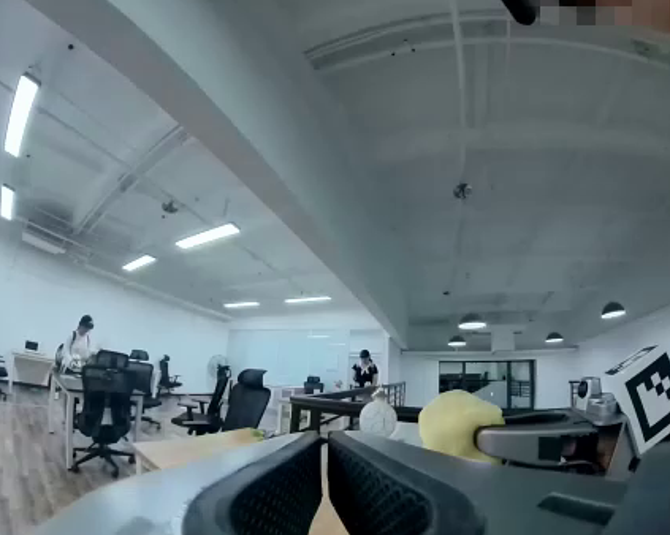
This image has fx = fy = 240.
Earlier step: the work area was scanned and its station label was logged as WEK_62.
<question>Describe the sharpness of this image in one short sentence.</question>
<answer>The image is somewhat soft, with little fine detail in the distant parts of the room.</answer>
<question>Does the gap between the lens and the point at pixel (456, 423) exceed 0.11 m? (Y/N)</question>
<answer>Y</answer>
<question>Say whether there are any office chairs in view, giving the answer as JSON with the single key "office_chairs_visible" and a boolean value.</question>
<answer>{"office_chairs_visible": true}</answer>
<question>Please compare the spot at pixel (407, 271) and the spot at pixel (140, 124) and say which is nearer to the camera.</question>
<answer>the spot at pixel (140, 124)</answer>
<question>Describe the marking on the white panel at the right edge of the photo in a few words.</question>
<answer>Black-and-white square fiducial pattern</answer>
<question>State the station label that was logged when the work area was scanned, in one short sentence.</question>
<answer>The station label was logged as WEK_62.</answer>
